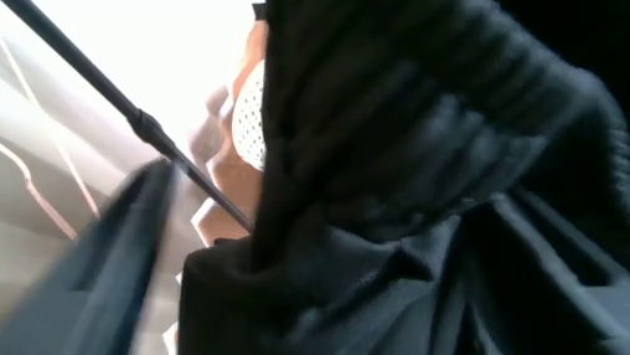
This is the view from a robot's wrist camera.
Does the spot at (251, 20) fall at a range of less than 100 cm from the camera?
No.
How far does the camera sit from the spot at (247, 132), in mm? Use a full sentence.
The distance between the lens and the spot at (247, 132) is 1231 mm.
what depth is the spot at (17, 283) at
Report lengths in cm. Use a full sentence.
In camera coordinates, the spot at (17, 283) has a depth of 63.1 cm.
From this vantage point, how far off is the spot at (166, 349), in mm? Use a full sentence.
The z-distance from the camera to the spot at (166, 349) is 1162 mm.
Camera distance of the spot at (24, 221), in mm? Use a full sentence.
In this image, the depth of the spot at (24, 221) is roughly 704 mm.
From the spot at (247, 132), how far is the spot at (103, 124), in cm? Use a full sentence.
The real-world distance between the spot at (247, 132) and the spot at (103, 124) is approximately 44.4 cm.
